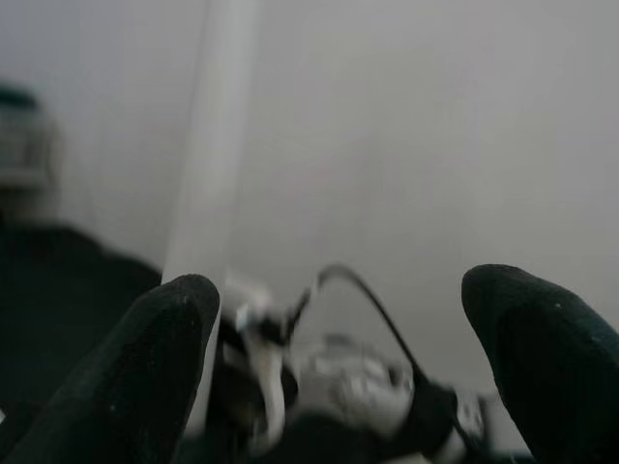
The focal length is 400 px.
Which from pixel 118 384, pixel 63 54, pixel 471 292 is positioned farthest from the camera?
pixel 63 54

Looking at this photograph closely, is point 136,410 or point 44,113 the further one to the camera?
point 44,113

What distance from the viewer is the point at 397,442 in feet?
1.028

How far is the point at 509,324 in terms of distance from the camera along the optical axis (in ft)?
0.267

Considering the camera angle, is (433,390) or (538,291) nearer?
(538,291)

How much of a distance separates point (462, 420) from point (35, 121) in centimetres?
99.9

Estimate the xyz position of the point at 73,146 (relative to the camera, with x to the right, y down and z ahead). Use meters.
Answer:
(-0.527, -0.184, 0.864)

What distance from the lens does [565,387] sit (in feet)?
0.224

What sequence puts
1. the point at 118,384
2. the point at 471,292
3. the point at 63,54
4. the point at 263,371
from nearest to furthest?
1. the point at 118,384
2. the point at 471,292
3. the point at 263,371
4. the point at 63,54

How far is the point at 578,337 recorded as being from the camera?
0.067 m

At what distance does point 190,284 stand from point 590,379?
0.078m

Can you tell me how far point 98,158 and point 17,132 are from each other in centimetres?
19.3

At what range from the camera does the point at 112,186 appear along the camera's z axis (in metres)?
0.851

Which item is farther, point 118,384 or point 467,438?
point 467,438

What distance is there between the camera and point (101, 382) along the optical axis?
6.0cm

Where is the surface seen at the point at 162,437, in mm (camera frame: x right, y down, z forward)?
(-28, 37, 71)

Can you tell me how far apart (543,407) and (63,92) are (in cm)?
103.2

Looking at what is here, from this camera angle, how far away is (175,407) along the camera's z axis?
76 millimetres

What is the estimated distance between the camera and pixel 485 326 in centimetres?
9.1

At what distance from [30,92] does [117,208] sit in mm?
325

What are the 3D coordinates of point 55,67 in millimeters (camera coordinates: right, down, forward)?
(-559, -351, 852)

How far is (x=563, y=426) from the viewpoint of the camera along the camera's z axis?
0.224ft
